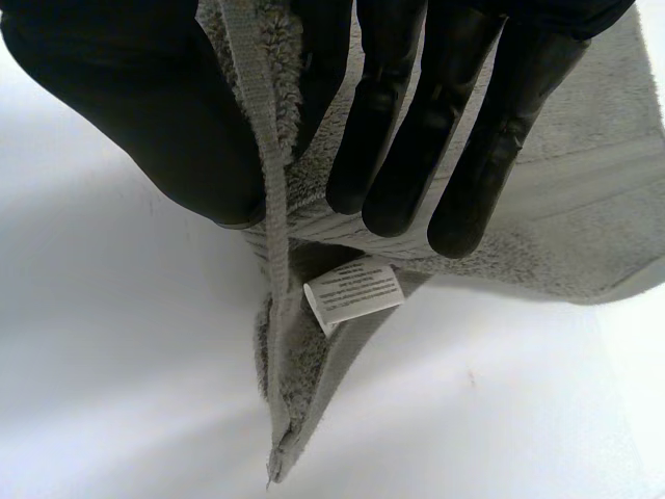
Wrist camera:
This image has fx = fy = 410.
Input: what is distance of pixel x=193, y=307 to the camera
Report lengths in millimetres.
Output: 188mm
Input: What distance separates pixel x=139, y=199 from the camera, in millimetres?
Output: 183mm
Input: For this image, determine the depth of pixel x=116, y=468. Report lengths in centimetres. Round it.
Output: 18cm
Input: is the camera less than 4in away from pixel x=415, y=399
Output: no
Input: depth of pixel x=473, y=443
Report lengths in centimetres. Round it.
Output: 22cm
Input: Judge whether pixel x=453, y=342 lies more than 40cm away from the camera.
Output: no
